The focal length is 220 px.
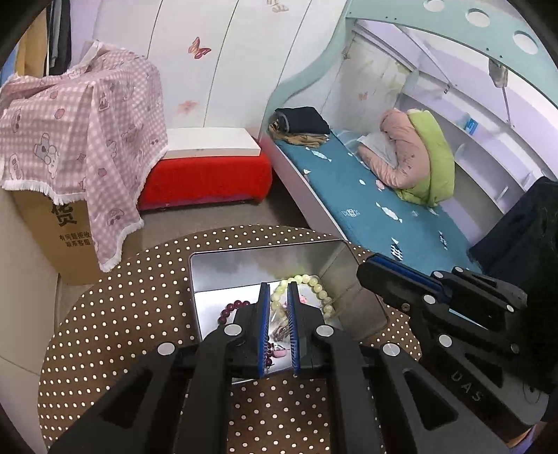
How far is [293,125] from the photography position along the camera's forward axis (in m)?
1.14

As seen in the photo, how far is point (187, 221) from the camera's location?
3.739 ft

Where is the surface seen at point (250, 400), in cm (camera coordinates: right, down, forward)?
(-2.4, 14.4, 13.8)

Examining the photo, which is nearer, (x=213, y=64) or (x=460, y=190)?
(x=213, y=64)

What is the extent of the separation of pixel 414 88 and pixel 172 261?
217.7 cm

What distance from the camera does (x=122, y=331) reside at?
141 mm

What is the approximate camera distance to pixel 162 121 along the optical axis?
0.87 meters

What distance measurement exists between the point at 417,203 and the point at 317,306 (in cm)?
135.5

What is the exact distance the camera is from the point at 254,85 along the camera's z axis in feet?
3.67

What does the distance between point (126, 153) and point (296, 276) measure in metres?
0.73

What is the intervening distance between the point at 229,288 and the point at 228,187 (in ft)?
3.45

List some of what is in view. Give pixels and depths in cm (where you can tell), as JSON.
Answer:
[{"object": "shiny metal tin", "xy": [244, 269], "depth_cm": 18.5}, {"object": "small pink trinket", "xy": [279, 352], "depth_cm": 17.3}, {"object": "pink checked cloth", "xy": [86, 139]}, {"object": "white box", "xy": [210, 141], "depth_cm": 106.8}, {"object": "dark red bead bracelet", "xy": [231, 308]}, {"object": "pale yellow-green bead bracelet", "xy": [319, 288]}]

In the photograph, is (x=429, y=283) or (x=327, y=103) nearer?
(x=429, y=283)

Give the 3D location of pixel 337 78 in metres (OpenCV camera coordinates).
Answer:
(0.413, -1.052, 1.237)

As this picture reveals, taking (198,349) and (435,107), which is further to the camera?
(435,107)

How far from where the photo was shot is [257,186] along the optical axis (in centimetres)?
128.8

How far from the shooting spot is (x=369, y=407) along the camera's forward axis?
39mm

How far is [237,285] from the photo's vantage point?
0.673ft
